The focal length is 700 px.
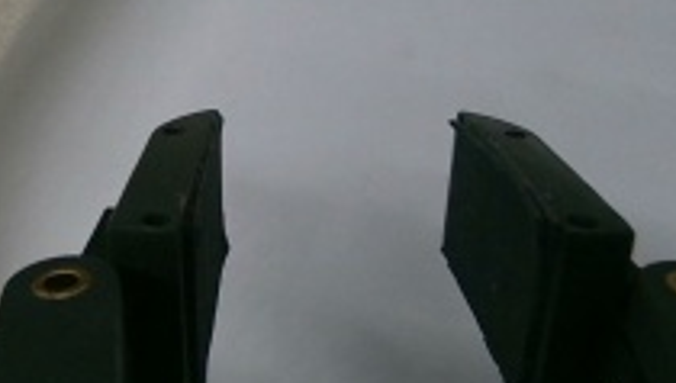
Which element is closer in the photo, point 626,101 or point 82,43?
point 626,101

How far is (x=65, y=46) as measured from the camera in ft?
0.597

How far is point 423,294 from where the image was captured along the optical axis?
134 mm

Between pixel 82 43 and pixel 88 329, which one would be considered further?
pixel 82 43

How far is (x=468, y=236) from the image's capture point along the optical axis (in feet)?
0.330

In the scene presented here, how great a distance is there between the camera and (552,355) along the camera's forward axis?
8.1cm

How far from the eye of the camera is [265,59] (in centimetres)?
17.1

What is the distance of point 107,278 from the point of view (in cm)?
6.9

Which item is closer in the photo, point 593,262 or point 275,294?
point 593,262

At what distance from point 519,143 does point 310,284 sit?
0.057 m

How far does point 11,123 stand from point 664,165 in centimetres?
14.9

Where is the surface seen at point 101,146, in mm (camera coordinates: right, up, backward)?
(-56, 11, -162)

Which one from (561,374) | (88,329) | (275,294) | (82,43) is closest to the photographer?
(88,329)

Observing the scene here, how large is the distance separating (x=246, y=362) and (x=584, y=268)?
0.072 metres

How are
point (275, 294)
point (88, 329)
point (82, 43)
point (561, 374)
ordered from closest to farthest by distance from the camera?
1. point (88, 329)
2. point (561, 374)
3. point (275, 294)
4. point (82, 43)

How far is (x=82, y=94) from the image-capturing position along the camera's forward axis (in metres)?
0.172

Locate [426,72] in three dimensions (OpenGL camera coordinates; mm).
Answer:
(20, 28, -163)

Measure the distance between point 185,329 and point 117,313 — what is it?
0.012m

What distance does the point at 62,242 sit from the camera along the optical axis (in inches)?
5.82

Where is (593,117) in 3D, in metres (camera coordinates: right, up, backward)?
(0.053, 0.016, -0.152)

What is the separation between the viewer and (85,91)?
0.565 ft

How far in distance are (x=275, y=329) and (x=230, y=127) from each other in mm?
51
